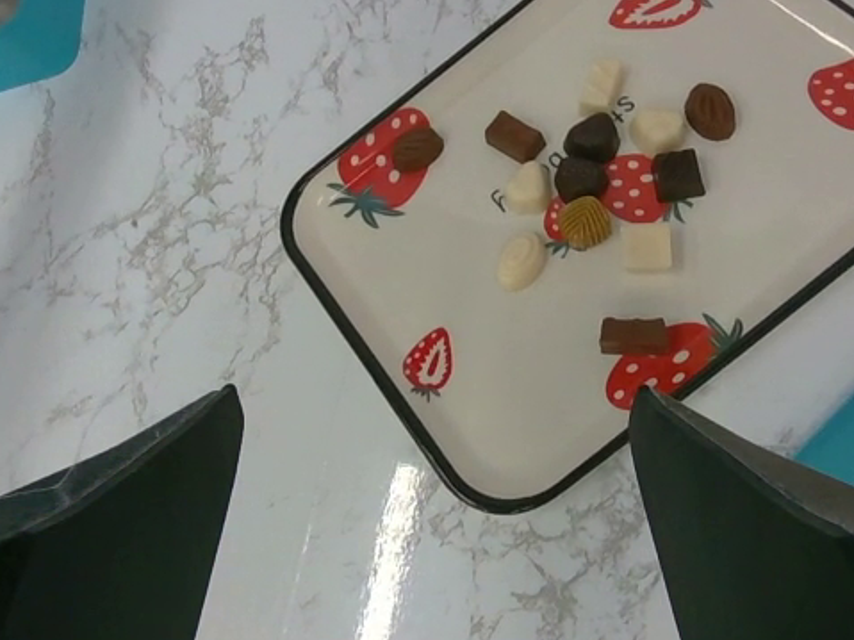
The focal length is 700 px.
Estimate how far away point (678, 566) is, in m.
0.121
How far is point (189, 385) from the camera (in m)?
0.465
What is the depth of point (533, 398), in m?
0.397
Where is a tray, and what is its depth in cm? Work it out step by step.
Position in the image: (512, 407)
Edge pixels: (376, 379), (846, 7)
Apparent span = √((846 − 376)² + (379 − 7)²) = 599 px
Physical span ≈ 35.3 cm
Distance from the camera = focal length × physical span / apparent span = 700 × 35.3 / 599 = 41.3 cm
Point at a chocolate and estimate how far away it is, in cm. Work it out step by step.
Position in the image: (521, 141)
Edge pixels: (491, 124), (538, 152)
Apparent span = √((538 − 491)² + (152 − 124)²) = 55 px
Physical span ≈ 3.5 cm
Distance from the camera = focal length × physical span / apparent span = 700 × 3.5 / 55 = 44.5 cm
